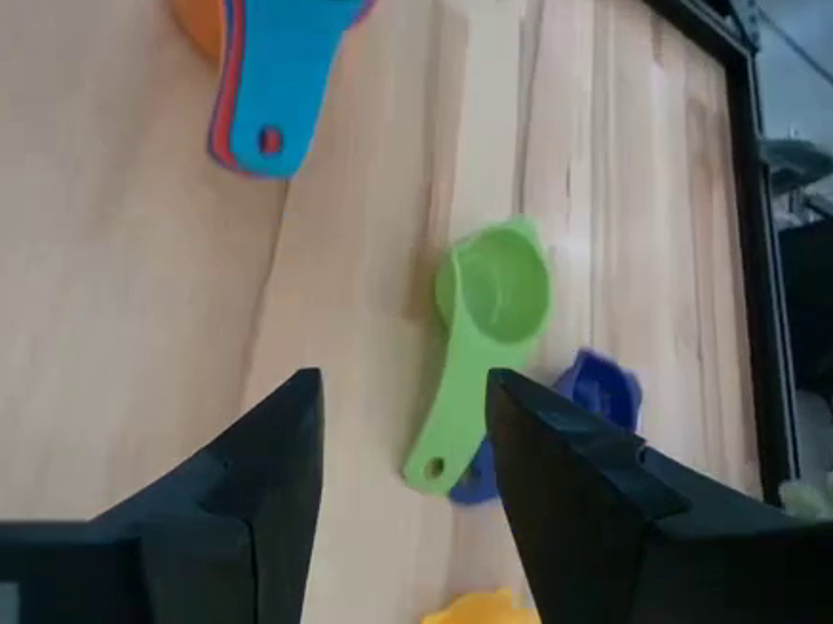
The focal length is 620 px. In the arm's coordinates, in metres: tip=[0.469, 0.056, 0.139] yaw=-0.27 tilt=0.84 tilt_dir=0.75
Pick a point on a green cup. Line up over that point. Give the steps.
Green cup: at (493, 278)
Going straight down, the gripper lands at: (179, 446)
Error right in the picture: about 0.147 m
Error up in the picture: about 0.088 m
Picture right, in the arm's axes = (cos(yaw), sin(yaw)) = (cos(-0.27), sin(-0.27)) = (0.964, -0.267)
Picture up, in the arm's axes = (-sin(yaw), cos(yaw)) = (0.267, 0.964)
Move = error right * picture right + error up * picture up = 0.147 * (0.964, -0.267) + 0.088 * (0.267, 0.964) = (0.165, 0.046) m
Goal = tip + move = (0.469, 0.056) + (0.165, 0.046) = (0.634, 0.102) m
Distance to move = sqrt(0.165^2 + 0.046^2) = 0.171 m
Lined up before the move (within 0.02 m)? 0.171 >= 0.02, so no
